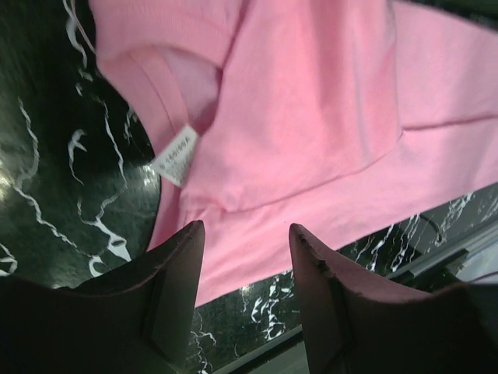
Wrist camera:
Input: Dragging the white size tag near 172,164 to the left in the image: away from the centre or toward the centre?
Output: away from the centre
Input: If the gripper must move toward the white size tag near 172,164, should it shift right or left in the camera image?
Output: left
